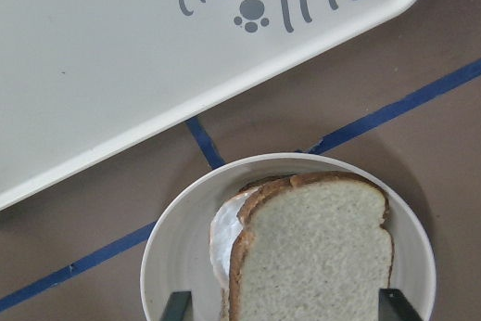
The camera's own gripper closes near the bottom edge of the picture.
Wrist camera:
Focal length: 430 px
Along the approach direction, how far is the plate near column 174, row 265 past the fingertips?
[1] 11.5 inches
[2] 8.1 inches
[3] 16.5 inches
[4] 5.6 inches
[4] 5.6 inches
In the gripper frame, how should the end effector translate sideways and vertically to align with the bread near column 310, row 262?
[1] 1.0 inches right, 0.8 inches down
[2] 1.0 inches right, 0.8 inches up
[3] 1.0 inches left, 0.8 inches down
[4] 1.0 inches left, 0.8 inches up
[1] 1.0 inches right, 0.8 inches down
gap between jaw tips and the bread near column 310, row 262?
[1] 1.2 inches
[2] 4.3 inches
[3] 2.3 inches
[2] 4.3 inches
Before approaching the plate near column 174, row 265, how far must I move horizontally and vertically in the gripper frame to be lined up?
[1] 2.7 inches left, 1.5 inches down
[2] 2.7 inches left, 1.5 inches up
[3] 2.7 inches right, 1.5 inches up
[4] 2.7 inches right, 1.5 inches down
[1] 2.7 inches left, 1.5 inches down
